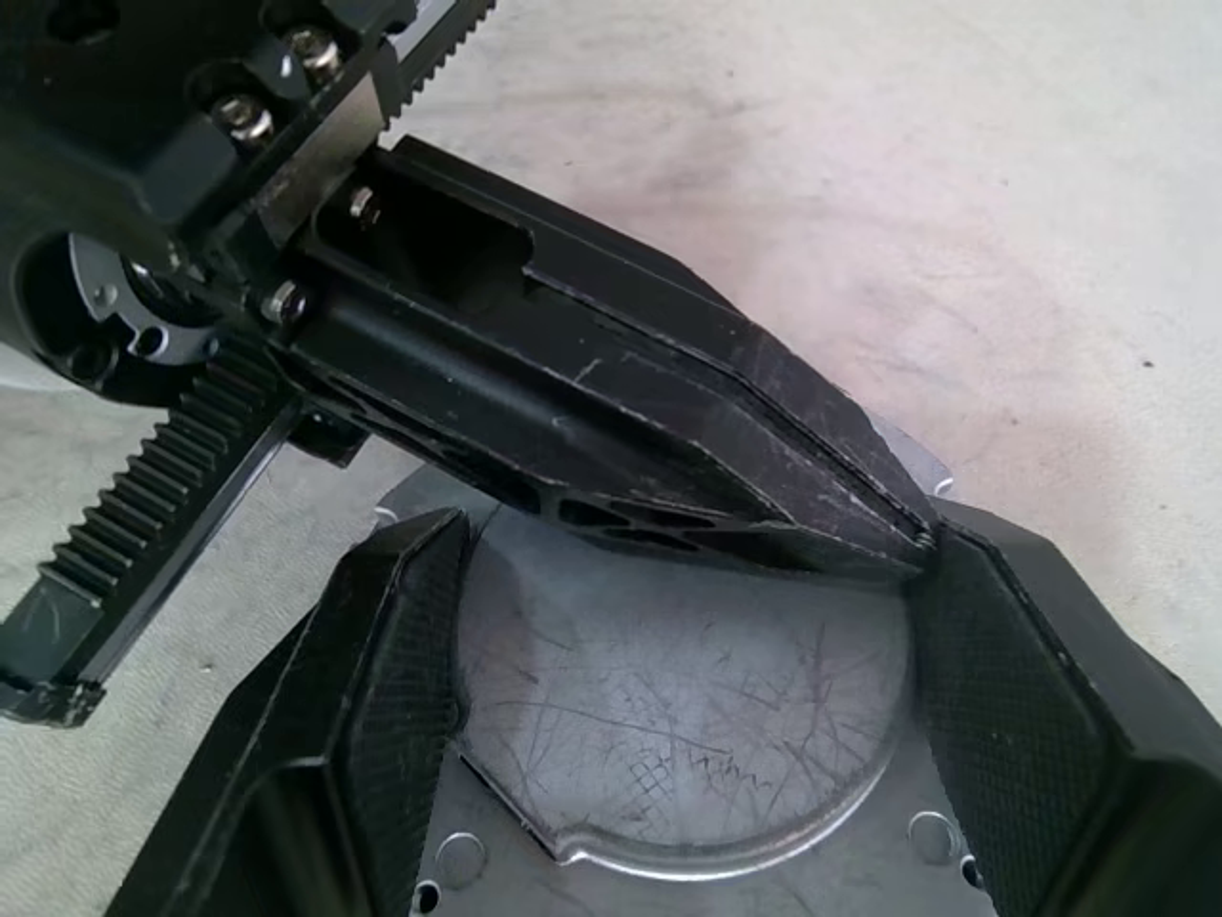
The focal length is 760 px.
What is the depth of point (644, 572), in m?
0.10
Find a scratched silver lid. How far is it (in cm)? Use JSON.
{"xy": [684, 725], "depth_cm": 8.6}
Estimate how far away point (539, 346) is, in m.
0.08
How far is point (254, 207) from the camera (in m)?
0.07
